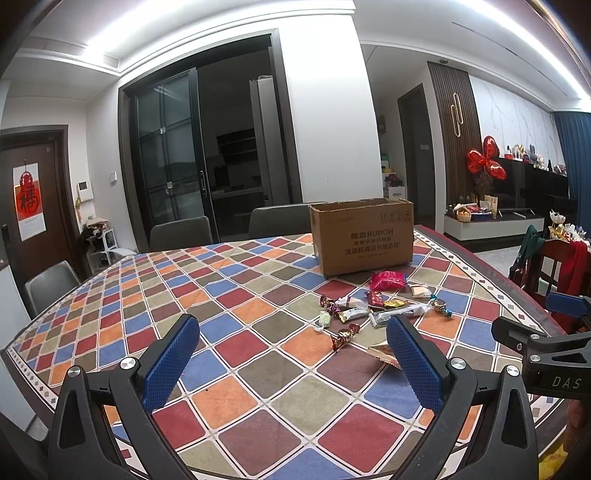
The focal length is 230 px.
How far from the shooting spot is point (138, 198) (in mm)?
1688

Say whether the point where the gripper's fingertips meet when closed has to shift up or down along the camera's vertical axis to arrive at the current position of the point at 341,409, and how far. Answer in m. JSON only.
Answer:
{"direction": "down", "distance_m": 0.141}

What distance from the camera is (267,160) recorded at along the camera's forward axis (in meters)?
1.707

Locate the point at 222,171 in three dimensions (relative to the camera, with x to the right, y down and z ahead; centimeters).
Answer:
(-119.5, -135.6, 355.7)

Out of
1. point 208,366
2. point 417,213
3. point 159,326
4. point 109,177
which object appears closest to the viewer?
point 208,366

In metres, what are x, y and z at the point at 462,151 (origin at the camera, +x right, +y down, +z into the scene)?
(1.957, -1.148, 1.898)

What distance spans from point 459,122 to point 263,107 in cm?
216.3

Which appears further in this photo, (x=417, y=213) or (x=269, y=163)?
(x=417, y=213)

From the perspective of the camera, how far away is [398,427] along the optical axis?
16.3 cm

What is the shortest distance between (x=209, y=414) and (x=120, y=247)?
223.0cm

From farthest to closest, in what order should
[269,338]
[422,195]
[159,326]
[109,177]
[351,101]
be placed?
1. [422,195]
2. [109,177]
3. [351,101]
4. [159,326]
5. [269,338]

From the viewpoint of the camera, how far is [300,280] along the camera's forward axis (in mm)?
516

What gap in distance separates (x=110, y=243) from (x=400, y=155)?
414.2cm

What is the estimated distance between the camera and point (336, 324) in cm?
35.2

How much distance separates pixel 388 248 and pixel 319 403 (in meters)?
0.375

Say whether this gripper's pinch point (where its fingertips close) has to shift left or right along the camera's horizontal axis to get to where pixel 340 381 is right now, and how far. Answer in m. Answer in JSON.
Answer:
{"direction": "right", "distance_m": 0.058}

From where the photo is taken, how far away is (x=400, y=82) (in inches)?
94.53

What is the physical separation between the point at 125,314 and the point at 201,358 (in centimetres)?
30.1

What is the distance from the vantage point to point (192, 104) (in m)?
1.411

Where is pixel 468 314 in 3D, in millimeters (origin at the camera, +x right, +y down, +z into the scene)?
(301, 109, 294)

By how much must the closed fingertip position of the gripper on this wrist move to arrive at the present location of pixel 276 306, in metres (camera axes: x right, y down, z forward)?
(-0.031, 0.072, 0.296)

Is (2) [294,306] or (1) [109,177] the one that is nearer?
(2) [294,306]

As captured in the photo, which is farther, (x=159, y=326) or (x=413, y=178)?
(x=413, y=178)

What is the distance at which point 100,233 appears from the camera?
60.05 inches

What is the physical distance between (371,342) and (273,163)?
1597 millimetres

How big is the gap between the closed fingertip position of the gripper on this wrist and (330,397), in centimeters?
17.0

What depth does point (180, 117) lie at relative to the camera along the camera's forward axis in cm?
146.5
